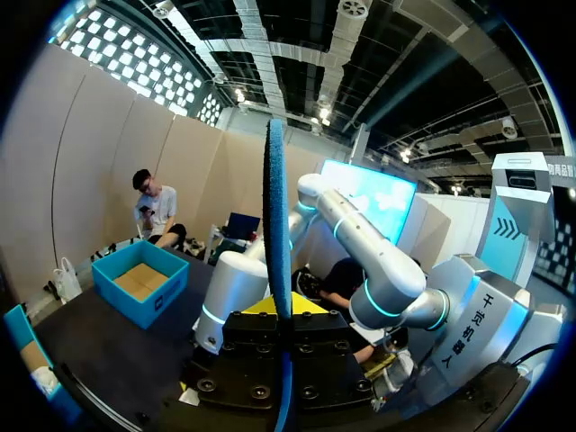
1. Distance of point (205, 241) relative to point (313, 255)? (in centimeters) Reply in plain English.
The direct distance between point (313, 255) and point (205, 241) works out to 165.8 cm.
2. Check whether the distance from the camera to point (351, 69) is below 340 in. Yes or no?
yes
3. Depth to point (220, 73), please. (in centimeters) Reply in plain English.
From where the picture was taken, point (220, 73) is about 459.2 cm away.
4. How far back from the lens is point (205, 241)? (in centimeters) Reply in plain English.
Seen from the camera, point (205, 241) lies at a depth of 274.2 cm.
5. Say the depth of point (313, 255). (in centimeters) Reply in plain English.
In this image, the depth of point (313, 255) is roughly 220.7 cm.
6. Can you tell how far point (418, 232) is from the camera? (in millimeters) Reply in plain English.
Relative to the camera, point (418, 232) sits at a depth of 2068 mm.
